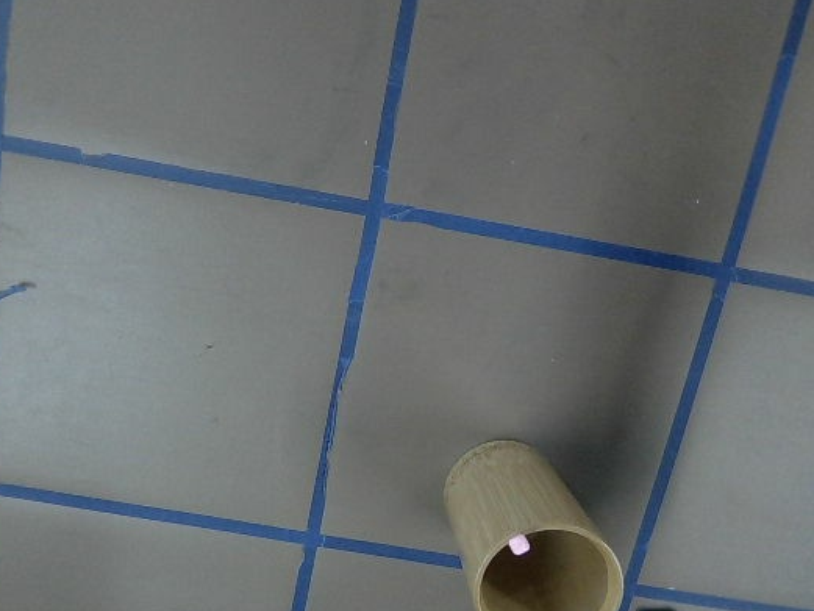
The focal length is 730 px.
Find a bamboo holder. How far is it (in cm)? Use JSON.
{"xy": [547, 599], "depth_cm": 44.5}
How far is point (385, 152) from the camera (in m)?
0.461
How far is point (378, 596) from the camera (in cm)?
53.7
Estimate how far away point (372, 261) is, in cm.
47.8
